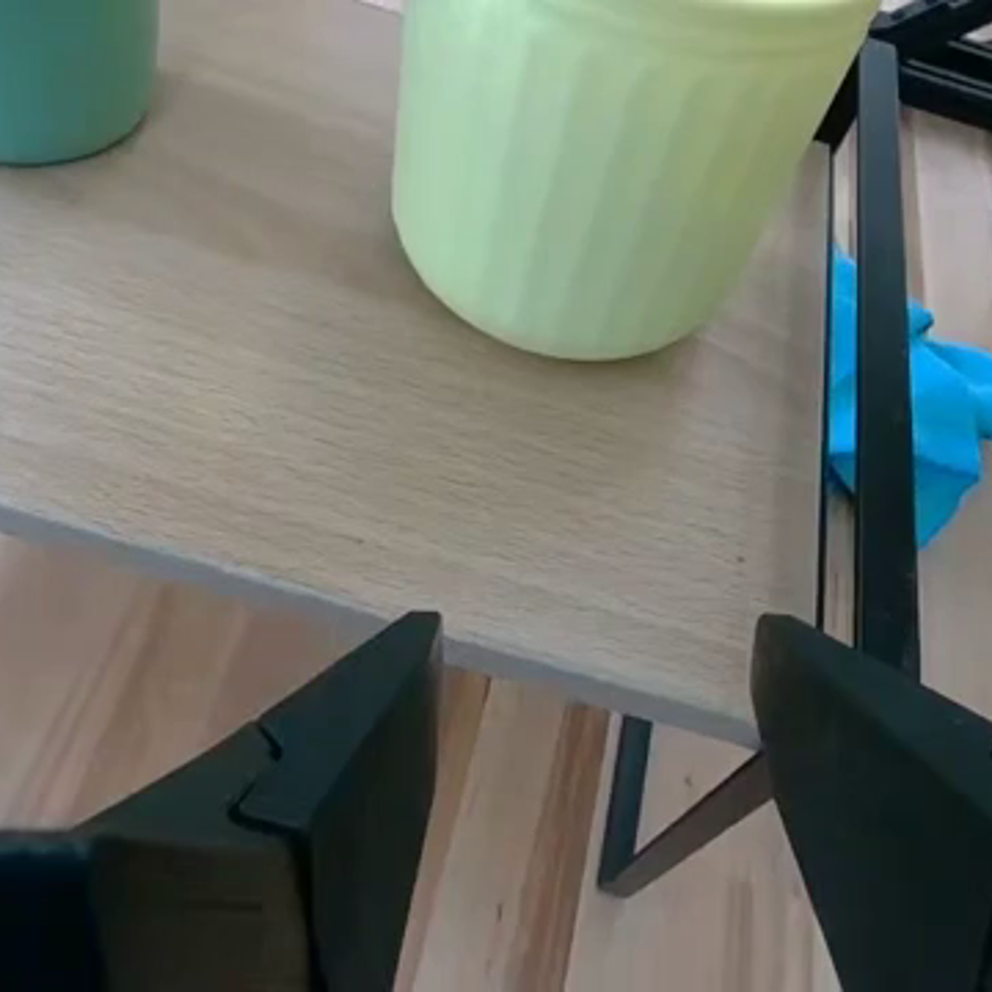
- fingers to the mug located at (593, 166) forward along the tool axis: 0.070 m
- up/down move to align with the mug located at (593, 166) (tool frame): 0.058 m up
